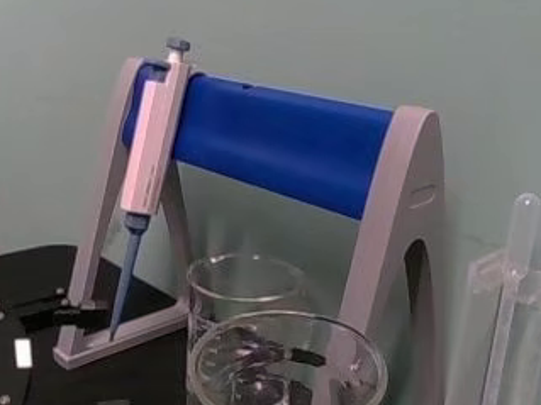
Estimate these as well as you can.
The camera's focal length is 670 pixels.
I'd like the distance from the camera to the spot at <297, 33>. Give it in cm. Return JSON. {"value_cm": 56.0}
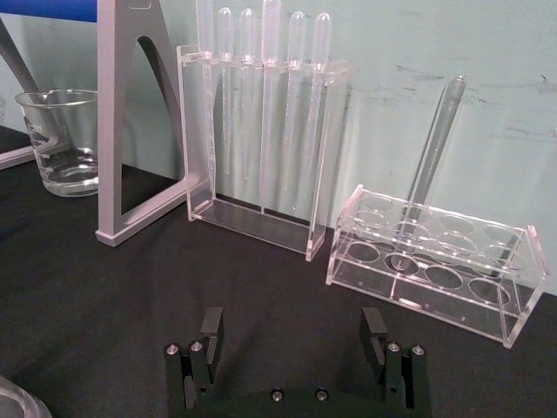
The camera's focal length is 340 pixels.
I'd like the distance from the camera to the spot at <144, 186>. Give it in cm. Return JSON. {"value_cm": 47.6}
